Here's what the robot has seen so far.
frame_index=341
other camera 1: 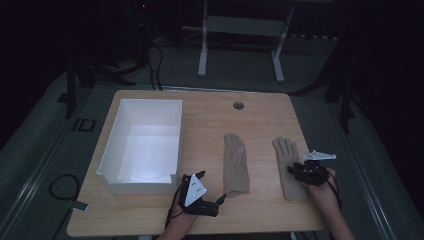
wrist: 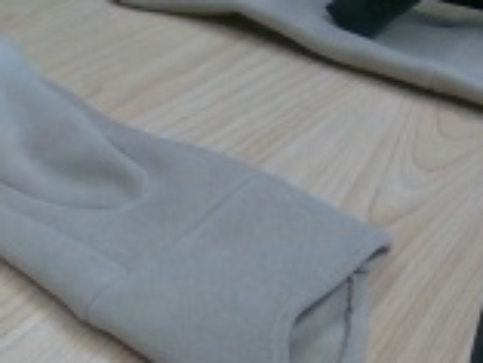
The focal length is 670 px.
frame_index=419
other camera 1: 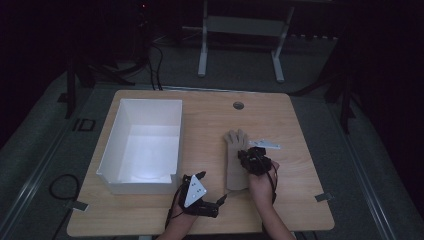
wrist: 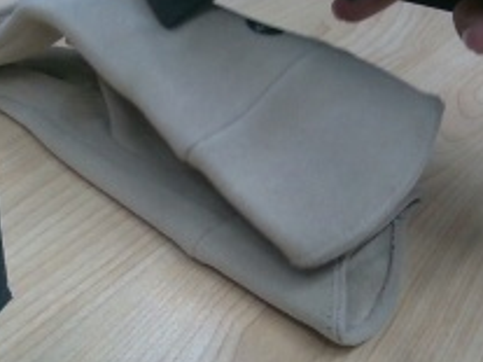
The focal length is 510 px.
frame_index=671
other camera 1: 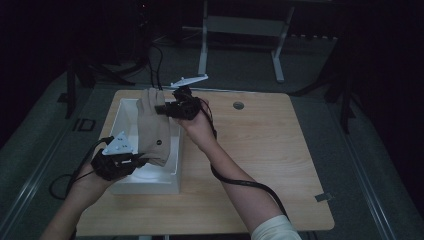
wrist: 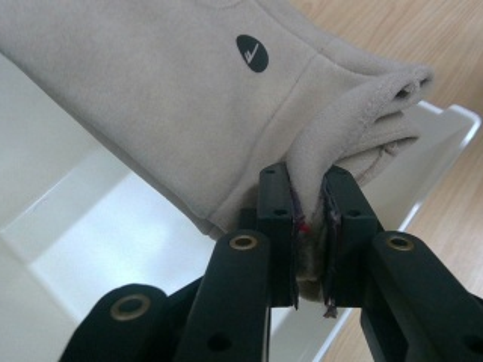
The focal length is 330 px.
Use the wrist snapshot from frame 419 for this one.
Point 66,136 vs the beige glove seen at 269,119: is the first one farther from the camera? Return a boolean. true
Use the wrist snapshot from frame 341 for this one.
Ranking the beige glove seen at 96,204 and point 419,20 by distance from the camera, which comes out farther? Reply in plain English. Point 419,20, by depth.
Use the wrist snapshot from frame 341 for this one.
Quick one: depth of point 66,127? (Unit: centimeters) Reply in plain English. Around 23.7 centimetres.
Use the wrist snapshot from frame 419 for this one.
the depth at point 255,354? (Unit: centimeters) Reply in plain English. The camera is 15.1 centimetres from point 255,354.
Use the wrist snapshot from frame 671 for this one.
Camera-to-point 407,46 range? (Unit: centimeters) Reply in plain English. Its depth is about 35.2 centimetres.
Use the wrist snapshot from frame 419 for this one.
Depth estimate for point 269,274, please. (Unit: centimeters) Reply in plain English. About 17.0 centimetres from the camera.
